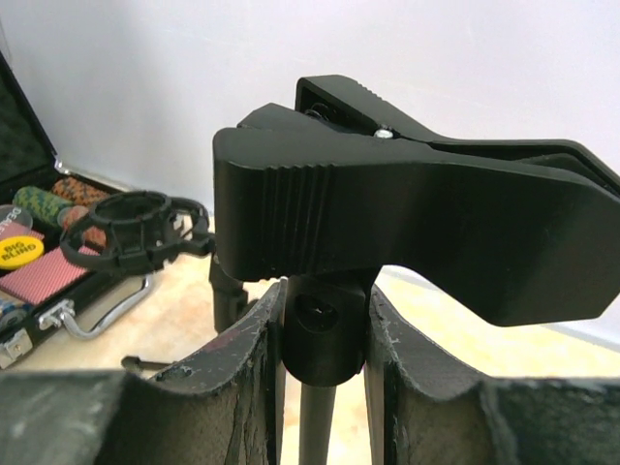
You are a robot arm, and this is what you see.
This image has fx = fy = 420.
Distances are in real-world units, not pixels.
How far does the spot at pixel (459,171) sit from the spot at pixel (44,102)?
79 centimetres
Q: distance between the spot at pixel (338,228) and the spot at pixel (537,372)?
47 centimetres
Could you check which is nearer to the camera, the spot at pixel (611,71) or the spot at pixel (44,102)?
the spot at pixel (611,71)
